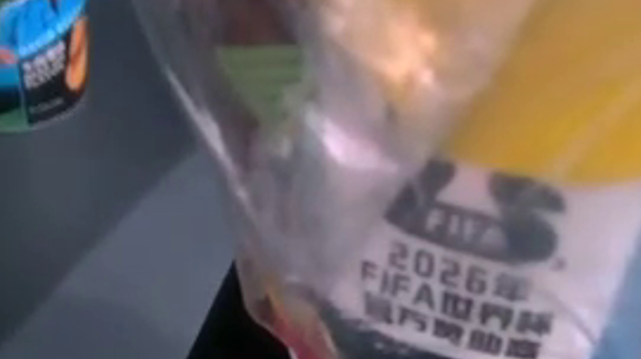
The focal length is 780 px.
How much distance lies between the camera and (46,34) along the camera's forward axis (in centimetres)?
34.3

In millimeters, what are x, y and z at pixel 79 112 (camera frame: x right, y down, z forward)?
(-115, -33, 393)

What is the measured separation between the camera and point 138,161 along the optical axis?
0.376m

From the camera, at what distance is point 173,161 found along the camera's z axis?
0.380 metres

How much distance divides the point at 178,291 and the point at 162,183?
0.207 feet

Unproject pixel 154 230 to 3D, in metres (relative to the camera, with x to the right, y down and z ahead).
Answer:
(-0.070, 0.022, 0.349)

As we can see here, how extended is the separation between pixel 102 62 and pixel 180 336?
17.5cm

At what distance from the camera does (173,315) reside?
1.050ft

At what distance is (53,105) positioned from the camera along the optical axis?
37.2 centimetres

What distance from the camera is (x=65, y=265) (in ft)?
1.078

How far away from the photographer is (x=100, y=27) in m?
0.443

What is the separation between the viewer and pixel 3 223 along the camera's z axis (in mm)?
339
